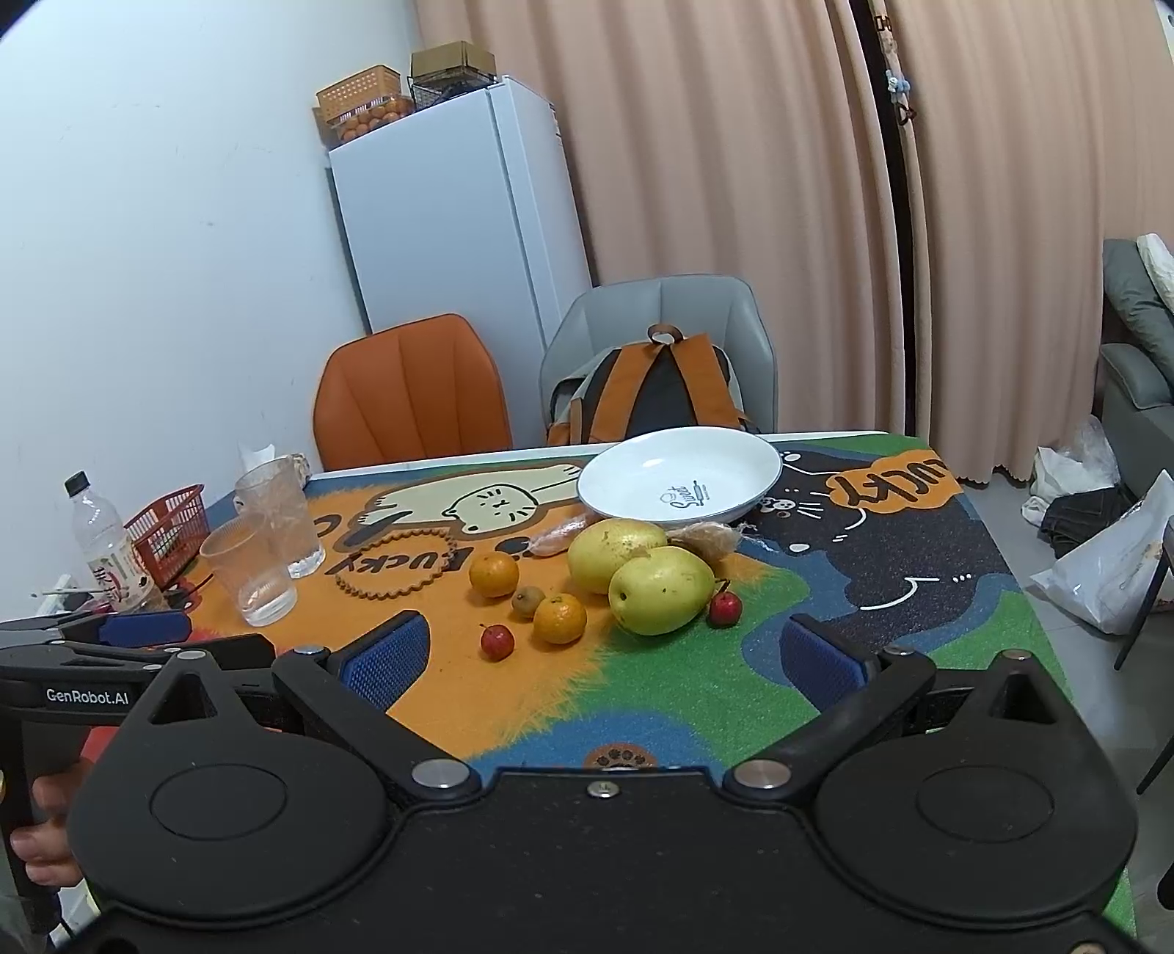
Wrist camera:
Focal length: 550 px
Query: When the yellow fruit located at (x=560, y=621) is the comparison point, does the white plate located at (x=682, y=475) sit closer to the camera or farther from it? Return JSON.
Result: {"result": "farther"}
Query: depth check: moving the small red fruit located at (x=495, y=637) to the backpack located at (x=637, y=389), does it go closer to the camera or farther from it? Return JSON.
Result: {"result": "farther"}
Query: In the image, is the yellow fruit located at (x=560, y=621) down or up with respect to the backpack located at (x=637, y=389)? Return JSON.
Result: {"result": "down"}
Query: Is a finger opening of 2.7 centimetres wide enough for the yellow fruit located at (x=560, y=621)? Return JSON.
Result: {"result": false}
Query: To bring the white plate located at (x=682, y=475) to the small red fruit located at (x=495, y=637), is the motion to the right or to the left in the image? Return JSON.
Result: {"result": "left"}
